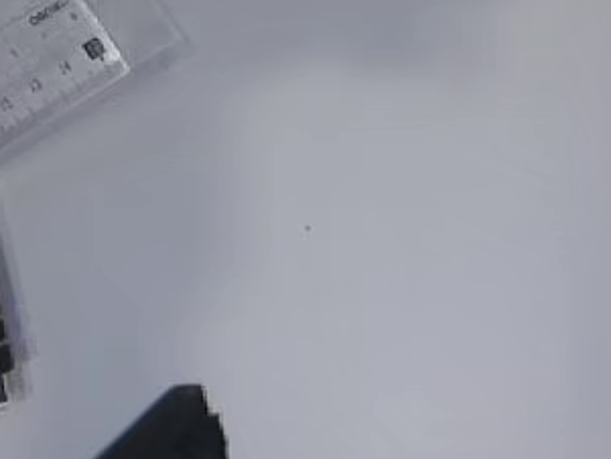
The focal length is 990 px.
[request] distance from camera to point [411, 451]?
1. 32.4 cm 2. 71.1 cm
[reply] 1
[request] Find the depth of point [518, 92].
1. 30.9 cm 2. 21.9 cm
[reply] 1
[request] Estimate how far from the lens point [500, 445] is.
1. 54.9 cm 2. 19.0 cm 3. 93.4 cm 4. 32.3 cm
[reply] 4
[request] What's the depth to point [201, 378]?
1. 54.4 cm 2. 32.3 cm
[reply] 2
